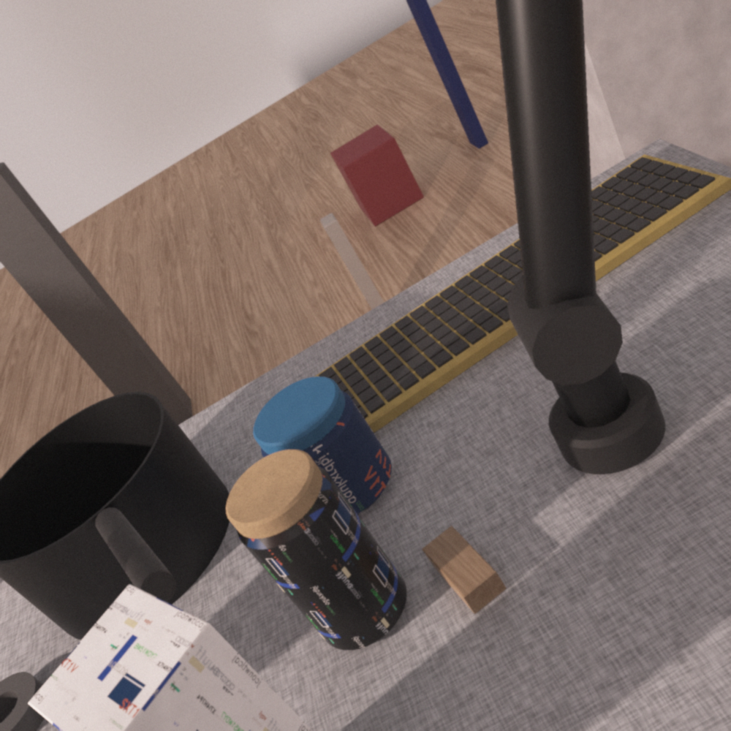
Which has the lower depth value, the jar at (316, 549) or the keyboard at (485, 291)?
Answer:
the jar
Which has the lower depth value, the pot at (82, 485) or the surface at (637, 145)?
Answer:
the pot at (82, 485)
Which has the lower depth value, the surface at (91, 500) or the block at (464, 569)?
Answer:
the block at (464, 569)
